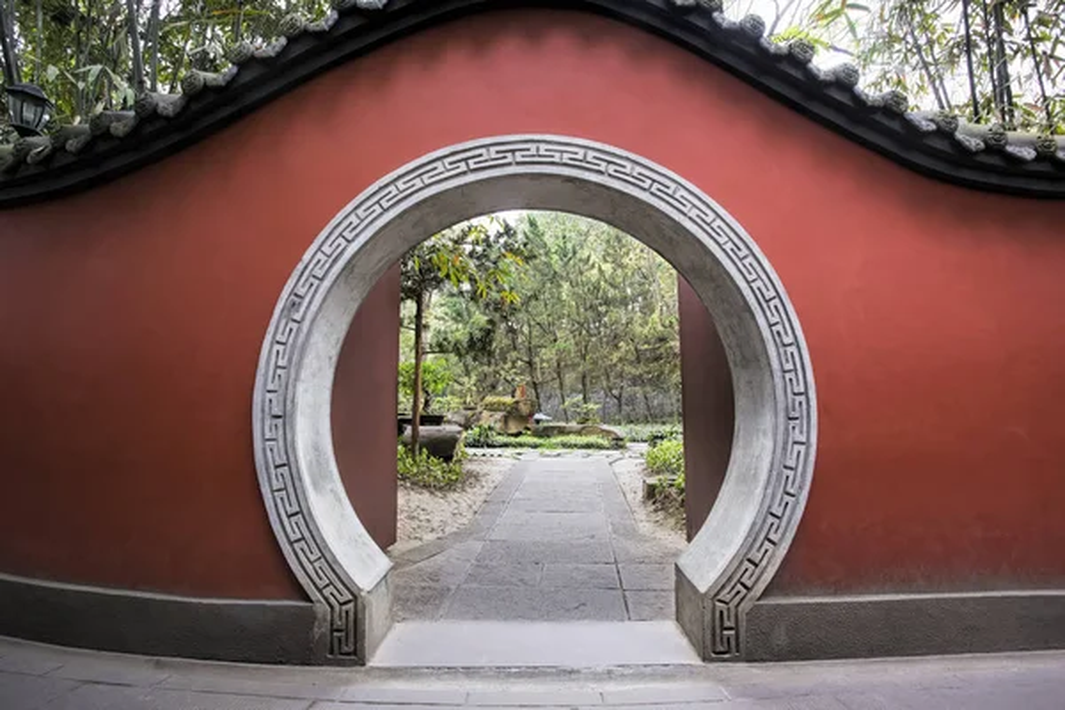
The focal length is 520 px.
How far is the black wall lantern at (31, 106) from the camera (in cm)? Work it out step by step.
Edge pixels: (26, 82), (26, 137)
Actual size: about 34.0 cm
Size in the image = 137 - 82 = 55 px
Distance from the camera = focal length * actual size / size in the image = 520 * 34.0 / 55 = 321.5 cm
